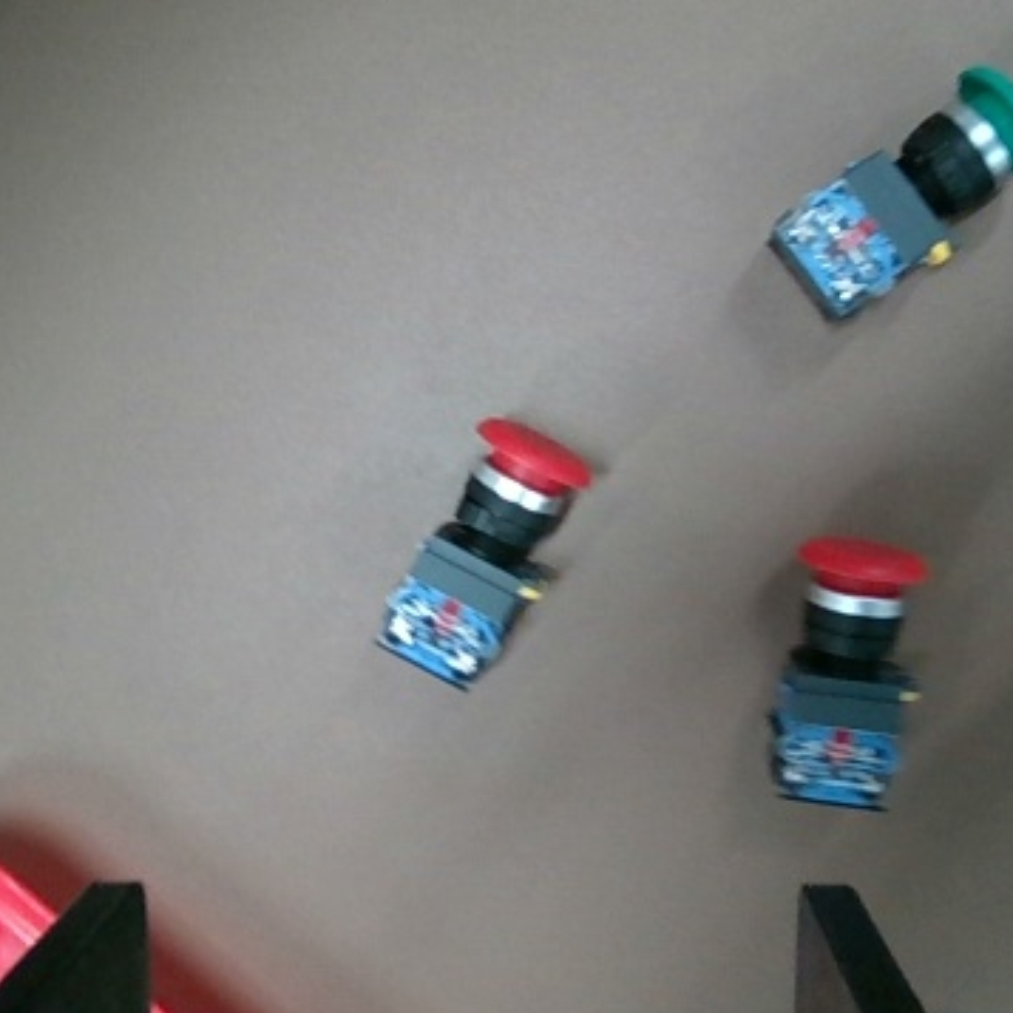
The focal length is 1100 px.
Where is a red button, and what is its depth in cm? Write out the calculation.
Position in the image: (532, 458)
Opposite edges: (482, 434), (588, 487)
Size in pixels = sqrt((588 - 482)^2 + (487 - 434)^2) = 119 px
True size: about 3.5 cm
Depth = focal length * true size / size in pixels = 1100 * 3.5 / 119 = 32.4 cm
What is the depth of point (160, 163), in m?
0.356
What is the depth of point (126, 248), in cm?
35.9
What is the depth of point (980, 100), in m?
0.313
